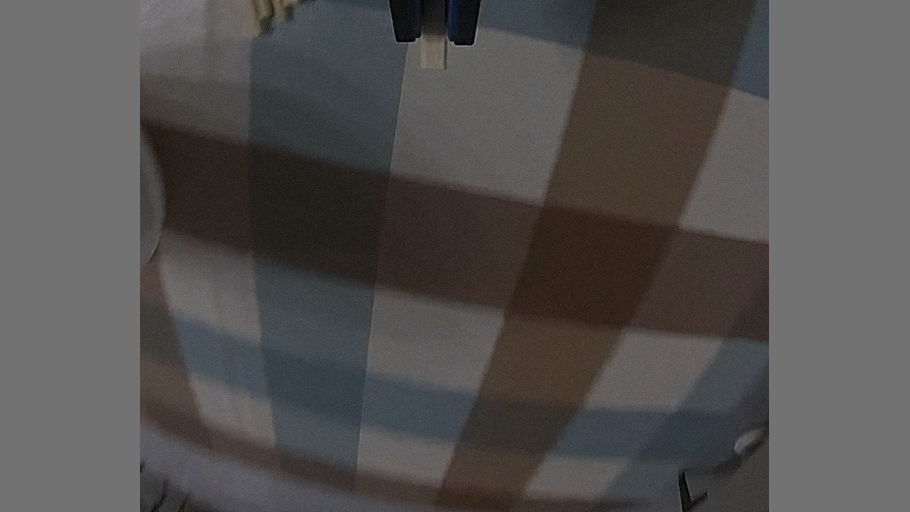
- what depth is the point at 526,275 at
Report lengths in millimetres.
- Roughly 233 mm
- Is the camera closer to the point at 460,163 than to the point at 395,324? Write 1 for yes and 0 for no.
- 1
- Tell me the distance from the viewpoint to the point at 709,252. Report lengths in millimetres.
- Roughly 219 mm
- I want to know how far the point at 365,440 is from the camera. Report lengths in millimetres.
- Roughly 336 mm
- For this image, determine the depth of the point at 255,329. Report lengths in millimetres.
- Roughly 277 mm
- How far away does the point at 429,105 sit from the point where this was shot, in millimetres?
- Roughly 187 mm
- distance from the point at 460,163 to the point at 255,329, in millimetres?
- Roughly 167 mm
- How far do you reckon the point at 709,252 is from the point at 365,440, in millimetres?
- Roughly 258 mm
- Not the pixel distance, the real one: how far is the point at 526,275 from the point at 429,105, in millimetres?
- Roughly 93 mm
